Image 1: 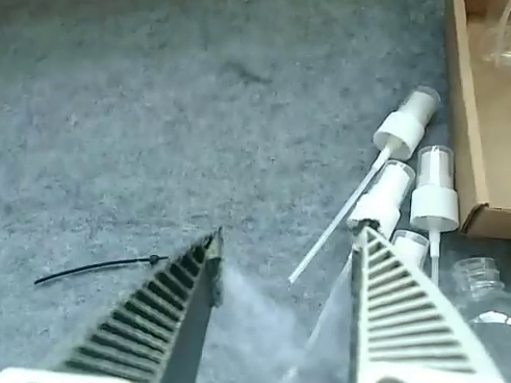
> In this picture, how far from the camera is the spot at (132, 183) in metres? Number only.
0.296
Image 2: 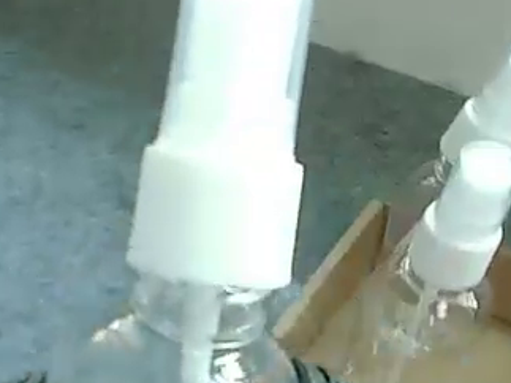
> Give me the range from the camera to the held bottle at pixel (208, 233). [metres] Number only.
0.090
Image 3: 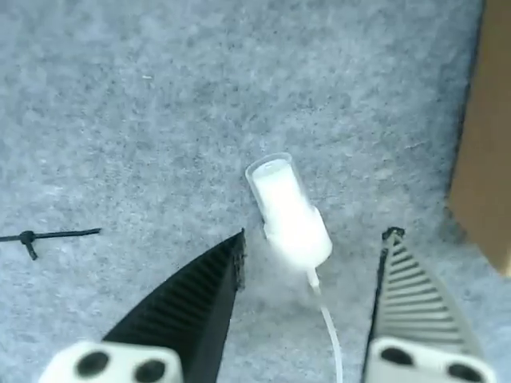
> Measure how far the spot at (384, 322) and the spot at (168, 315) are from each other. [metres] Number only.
0.054
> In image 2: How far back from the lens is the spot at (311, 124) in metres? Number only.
0.431
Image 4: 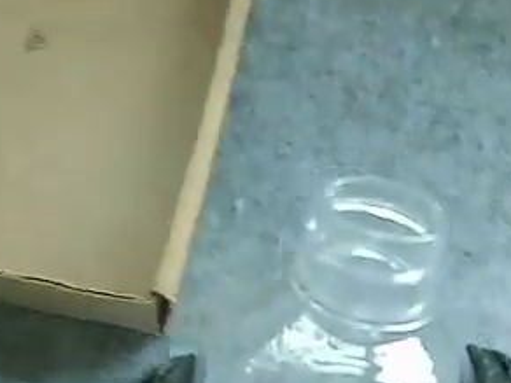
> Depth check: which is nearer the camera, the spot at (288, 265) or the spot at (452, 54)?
spot at (288, 265)
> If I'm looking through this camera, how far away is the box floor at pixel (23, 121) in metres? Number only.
0.273
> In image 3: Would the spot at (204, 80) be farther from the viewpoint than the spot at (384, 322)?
yes
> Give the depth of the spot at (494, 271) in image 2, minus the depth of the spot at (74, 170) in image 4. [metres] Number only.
0.047
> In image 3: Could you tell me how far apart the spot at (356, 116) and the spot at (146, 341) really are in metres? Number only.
0.094
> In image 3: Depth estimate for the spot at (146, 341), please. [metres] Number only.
0.084
